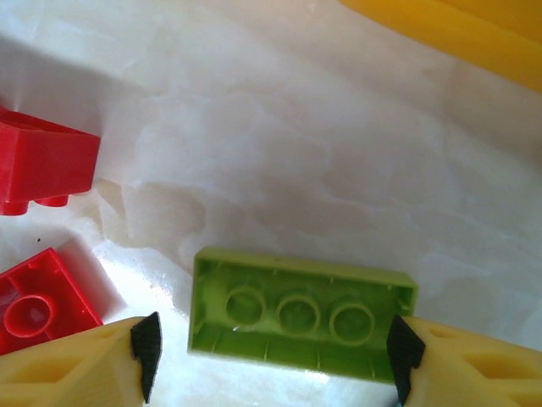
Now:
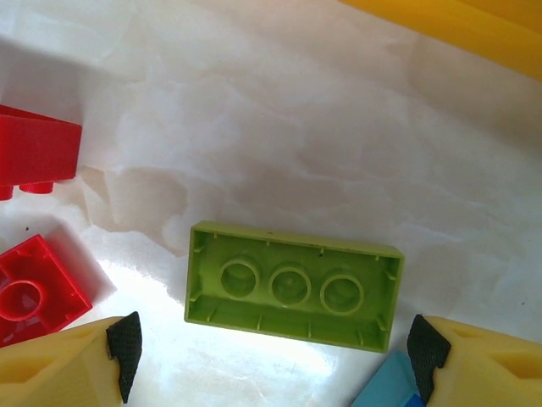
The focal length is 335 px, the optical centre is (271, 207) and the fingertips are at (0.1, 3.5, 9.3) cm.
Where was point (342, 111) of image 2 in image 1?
[372, 135]
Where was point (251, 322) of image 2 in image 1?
[257, 351]
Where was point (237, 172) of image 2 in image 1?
[259, 193]
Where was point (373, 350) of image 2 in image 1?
[385, 382]
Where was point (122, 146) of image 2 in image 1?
[141, 160]
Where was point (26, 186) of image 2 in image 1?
[41, 200]
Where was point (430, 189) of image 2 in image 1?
[461, 219]
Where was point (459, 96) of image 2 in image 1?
[496, 124]
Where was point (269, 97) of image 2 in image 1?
[297, 117]
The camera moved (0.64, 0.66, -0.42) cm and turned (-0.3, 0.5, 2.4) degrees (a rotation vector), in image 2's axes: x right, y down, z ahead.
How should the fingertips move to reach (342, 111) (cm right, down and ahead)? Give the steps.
Same point in image 1: (372, 135)
Lens distortion: small
Without the rotation = (372, 135) rotated by (0.3, -0.5, -2.4) degrees = (366, 129)
Parallax in x = 366 - 342 = 24 px
Pixels from centre = 366 - 271 = 95 px
Depth = (focal length * move right - pixels from centre * move ahead) / parallax = (335 * 0.64 - 95 * (-0.42)) / 24 = (214.4 - (-39.9)) / 24 = 254.3 / 24 = 10.6 cm
Right of the camera = (x - centre x) * depth / focal length = (342 - 271) * 10.6 / 335 = 2.2 cm
Down from the camera = (y - centre y) * depth / focal length = (111 - 207) * 10.6 / 335 = -3.0 cm
From the fingertips = (right, down, depth) - fingertips = (2.2, -3.0, 10.6) - (0.1, 3.5, 9.3) = (2.1, -6.5, 1.3) cm
Between the fingers? no
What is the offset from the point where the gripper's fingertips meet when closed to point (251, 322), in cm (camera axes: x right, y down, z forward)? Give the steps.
Same point in image 1: (257, 351)
Lens distortion: small
Without the rotation = (257, 351) rotated by (0.3, -0.5, -2.4) degrees = (260, 349)
Parallax in y = 349 - 322 = 27 px
Pixels from centre = 349 - 207 = 142 px
Depth = (focal length * move down - pixels from centre * move ahead) / parallax = (335 * 0.66 - 142 * (-0.42)) / 27 = (221.1 - (-59.64)) / 27 = 280.74 / 27 = 10.4 cm
Right of the camera = (x - centre x) * depth / focal length = (251 - 271) * 10.4 / 335 = -0.6 cm
Down from the camera = (y - centre y) * depth / focal length = (322 - 207) * 10.4 / 335 = 3.6 cm
From the fingertips = (right, down, depth) - fingertips = (-0.6, 3.6, 10.4) - (0.1, 3.5, 9.3) = (-0.7, 0.1, 1.1) cm
Between the fingers? maybe
